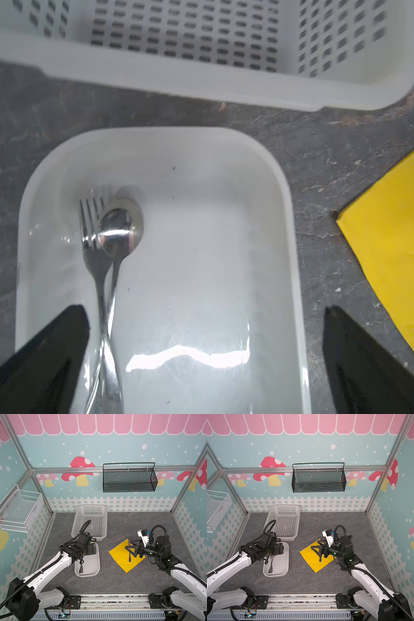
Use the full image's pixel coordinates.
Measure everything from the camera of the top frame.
(1) Depth reading at the fork at (93, 239)? Answer in inches.
Solution: Around 8.2 inches
(2) Break down the path from the hand to the white perforated basket at (188, 78) into its three gripper-frame parts. Answer in inches.
Solution: Left by 0.2 inches, up by 2.7 inches and forward by 2.9 inches
(3) how far forward must the claw go to be level with the white tray at (289, 231)
Answer in inches.
Solution: Around 2.8 inches
(4) Should the TCP slide left or right to align with the fork at (93, 239)?
Solution: Left
